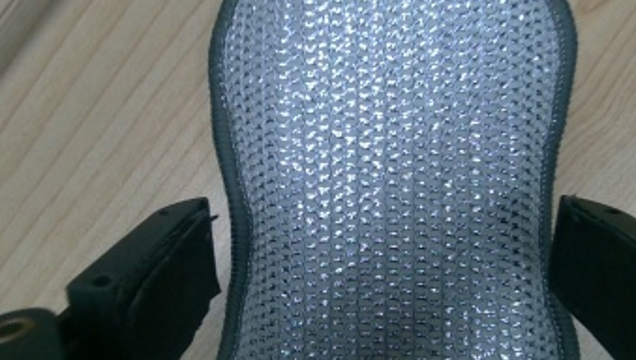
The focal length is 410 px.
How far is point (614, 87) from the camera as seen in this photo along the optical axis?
0.122 m

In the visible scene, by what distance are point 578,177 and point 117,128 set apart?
0.148m

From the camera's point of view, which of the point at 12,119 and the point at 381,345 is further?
the point at 12,119

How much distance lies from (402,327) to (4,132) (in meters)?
0.143

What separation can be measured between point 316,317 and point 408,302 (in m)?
0.023

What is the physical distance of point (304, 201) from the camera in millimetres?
94

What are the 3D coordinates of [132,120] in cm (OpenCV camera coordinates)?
(-6.0, -1.9, 13.7)

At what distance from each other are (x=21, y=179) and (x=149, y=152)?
4.5cm

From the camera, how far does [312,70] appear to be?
94mm

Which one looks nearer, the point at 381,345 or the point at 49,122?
the point at 381,345

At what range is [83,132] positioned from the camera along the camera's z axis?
5.44 inches

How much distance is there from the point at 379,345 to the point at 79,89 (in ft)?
0.406

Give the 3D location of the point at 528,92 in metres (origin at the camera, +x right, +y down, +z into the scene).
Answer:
(0.048, -0.020, 0.091)

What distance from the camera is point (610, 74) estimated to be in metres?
0.122

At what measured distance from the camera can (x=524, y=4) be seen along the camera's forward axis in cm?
9.1

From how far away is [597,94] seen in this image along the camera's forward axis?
4.83 inches

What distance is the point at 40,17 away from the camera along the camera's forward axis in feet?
0.461

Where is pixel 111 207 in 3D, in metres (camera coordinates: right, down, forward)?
(-0.068, 0.009, 0.137)

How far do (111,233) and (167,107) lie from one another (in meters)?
0.046

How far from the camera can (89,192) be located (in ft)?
0.451

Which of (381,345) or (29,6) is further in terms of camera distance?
(29,6)
